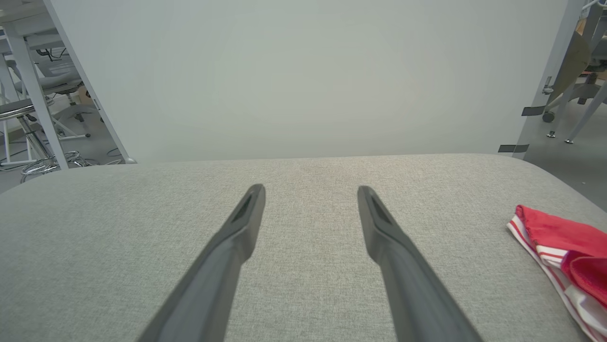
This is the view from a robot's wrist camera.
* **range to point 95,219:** 324 millimetres
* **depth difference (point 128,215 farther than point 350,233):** 62 millimetres
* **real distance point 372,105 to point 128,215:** 528 millimetres
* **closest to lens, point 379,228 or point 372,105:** Point 379,228
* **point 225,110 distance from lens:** 652 millimetres
